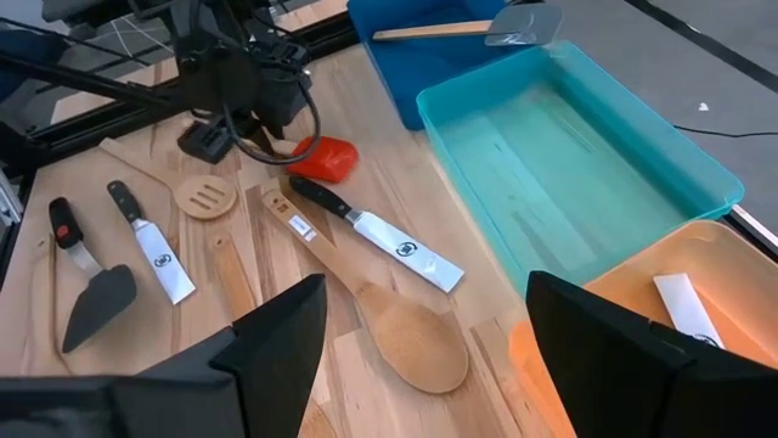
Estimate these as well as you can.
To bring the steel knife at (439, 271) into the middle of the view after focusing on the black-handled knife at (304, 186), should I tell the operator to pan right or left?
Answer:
right
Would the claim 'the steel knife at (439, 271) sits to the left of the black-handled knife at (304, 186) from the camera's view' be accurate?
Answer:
no
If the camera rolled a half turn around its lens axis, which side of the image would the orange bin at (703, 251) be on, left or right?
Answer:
left
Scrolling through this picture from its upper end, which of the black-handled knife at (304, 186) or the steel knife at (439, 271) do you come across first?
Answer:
the black-handled knife
